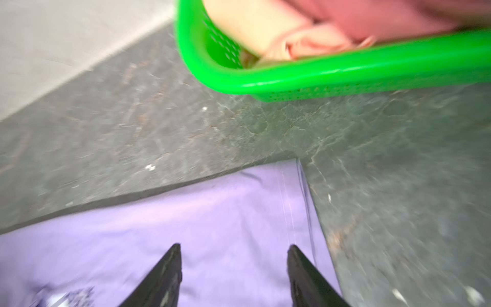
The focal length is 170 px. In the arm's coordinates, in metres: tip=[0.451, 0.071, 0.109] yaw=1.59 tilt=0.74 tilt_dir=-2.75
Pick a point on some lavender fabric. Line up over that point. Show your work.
Lavender fabric: at (236, 219)
Spot straight below the gripper: (261, 223)
Offset right in the image ≈ -0.028 m
Offset up in the image ≈ 0.004 m
Image right, in the arm's axes = (cos(yaw), sin(yaw)) = (cos(1.59), sin(1.59)) = (-0.019, 1.000)
Image up, in the arm's axes = (-sin(yaw), cos(yaw)) = (-1.000, -0.019)
Move = offset right · image right + offset up · image up = -0.028 · (-0.019, 1.000) + 0.004 · (-1.000, -0.019) = (-0.003, -0.028) m
New position = tip + move = (0.451, 0.071) + (-0.003, -0.028) = (0.448, 0.043) m
Distance to move = √((-0.003)² + (-0.028)²) = 0.028 m
Lined up to begin with (within 0.02 m)? 0.028 ≥ 0.02, so no
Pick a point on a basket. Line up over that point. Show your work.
Basket: at (418, 68)
Spot straight below the gripper: (261, 223)
Offset right in the image ≈ 0.096 m
Offset up in the image ≈ 0.084 m
Image right, in the arm's axes = (cos(yaw), sin(yaw)) = (cos(1.59), sin(1.59)) = (-0.019, 1.000)
Image up, in the arm's axes = (-sin(yaw), cos(yaw)) = (-1.000, -0.019)
Move = offset right · image right + offset up · image up = 0.096 · (-0.019, 1.000) + 0.084 · (-1.000, -0.019) = (-0.086, 0.094) m
New position = tip + move = (0.451, 0.071) + (-0.086, 0.094) = (0.365, 0.165) m
Distance to move = √((-0.086)² + 0.094²) = 0.127 m
Lined up to begin with (within 0.02 m)? 0.127 ≥ 0.02, so no
